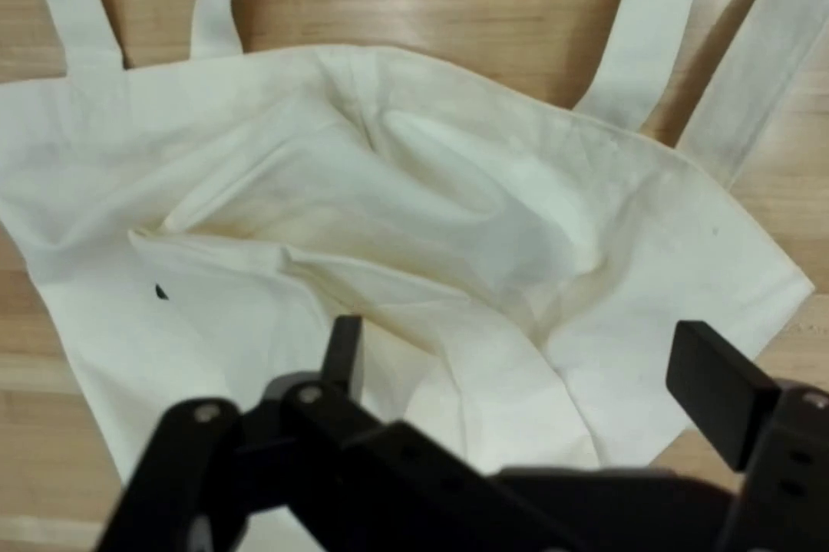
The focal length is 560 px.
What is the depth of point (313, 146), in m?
0.23
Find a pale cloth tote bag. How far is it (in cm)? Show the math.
Pixel: (314, 182)
Opposite edges: (13, 238), (770, 238)
Apparent span = 770 - 13 = 757 px
True span ~ 33.2 cm
Distance = focal length * true span / apparent span = 560 * 33.2 / 757 = 24.6 cm
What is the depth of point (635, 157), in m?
0.22
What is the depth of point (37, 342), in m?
0.31
